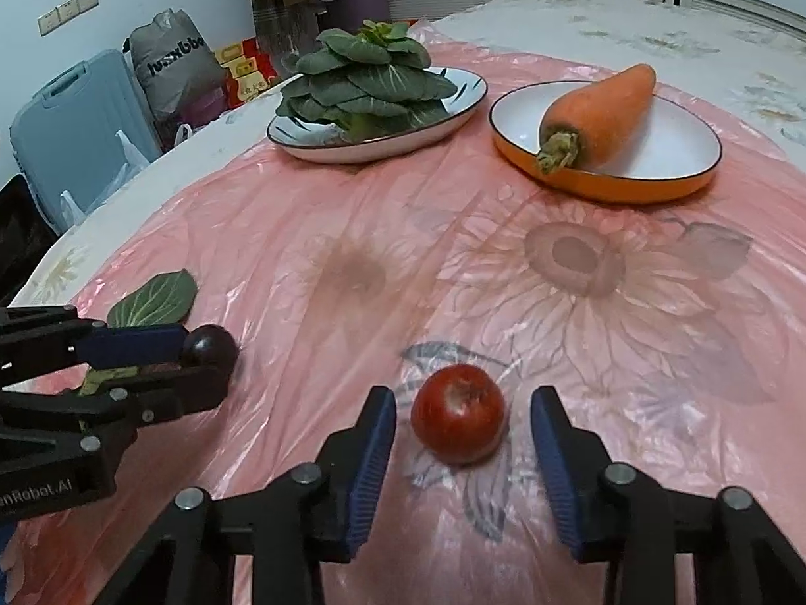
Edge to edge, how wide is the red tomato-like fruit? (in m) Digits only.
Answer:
0.033
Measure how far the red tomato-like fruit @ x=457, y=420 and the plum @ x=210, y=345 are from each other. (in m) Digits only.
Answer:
0.109
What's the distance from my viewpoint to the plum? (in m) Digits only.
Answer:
0.146
